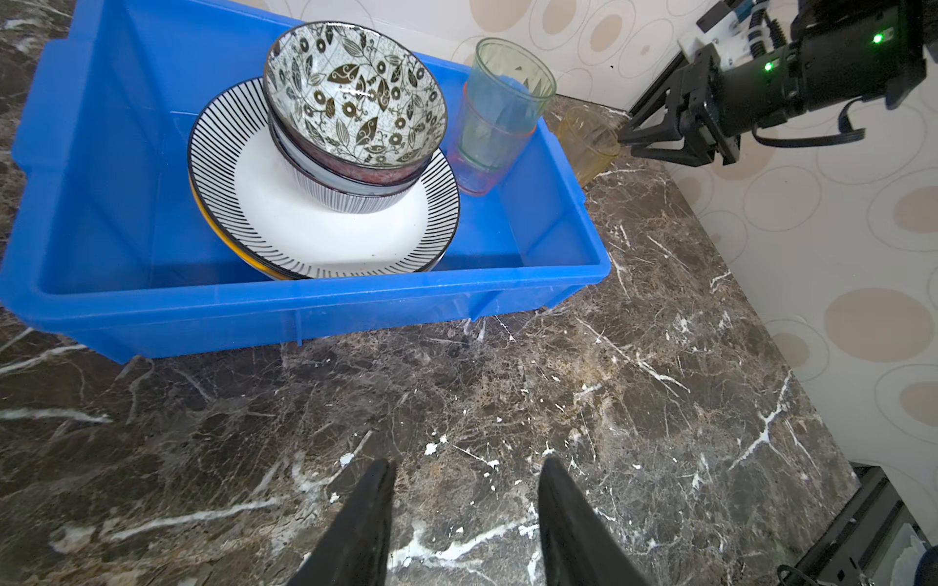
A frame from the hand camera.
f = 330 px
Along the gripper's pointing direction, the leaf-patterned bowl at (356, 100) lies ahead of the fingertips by 244 mm.
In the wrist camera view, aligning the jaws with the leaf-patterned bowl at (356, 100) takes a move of 84 mm left and 99 mm up.
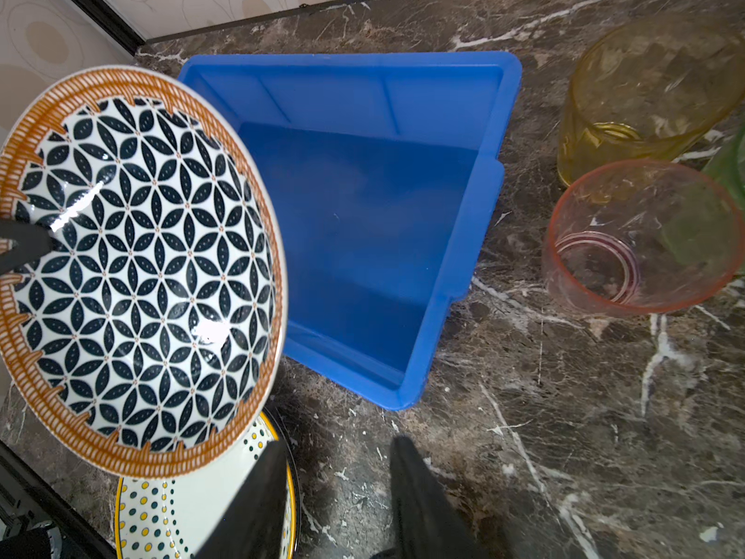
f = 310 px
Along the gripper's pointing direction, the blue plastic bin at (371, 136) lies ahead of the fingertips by 321 mm.
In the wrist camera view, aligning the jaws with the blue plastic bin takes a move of 41 mm right and 60 mm up.
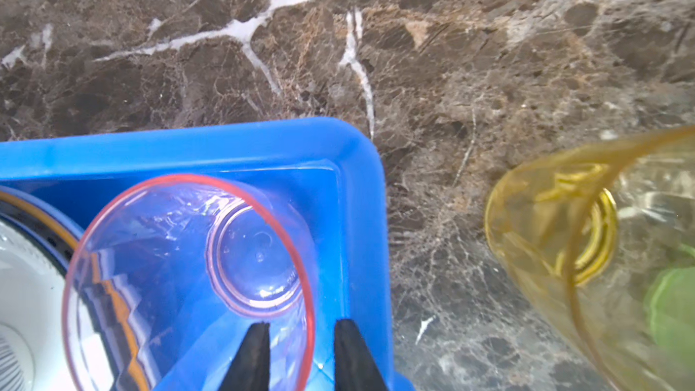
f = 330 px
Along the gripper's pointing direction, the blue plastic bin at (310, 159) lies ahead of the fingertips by 26 mm.
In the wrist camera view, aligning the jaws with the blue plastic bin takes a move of 4 mm right and 40 mm up.
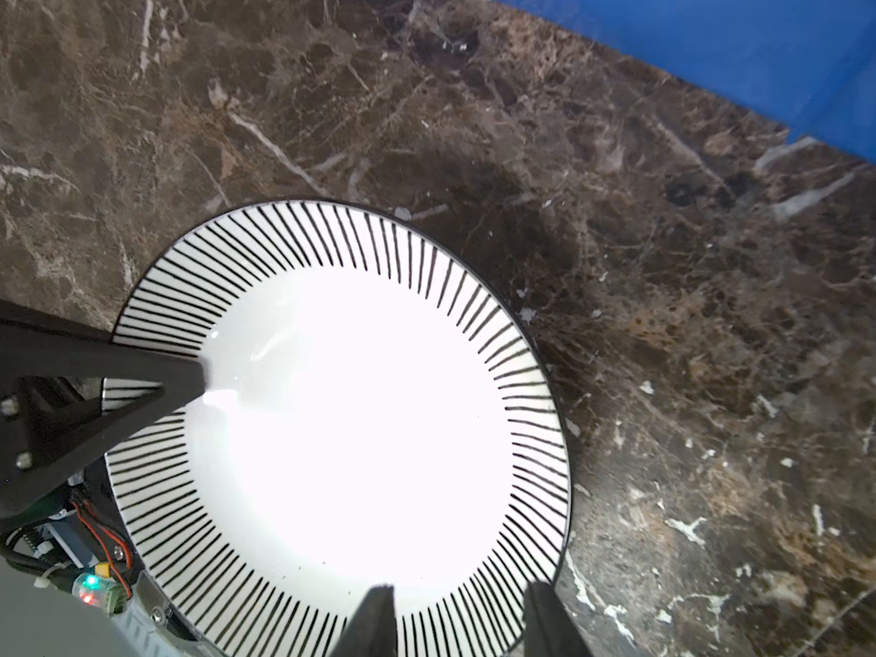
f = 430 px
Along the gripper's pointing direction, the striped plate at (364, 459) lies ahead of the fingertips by 102 mm.
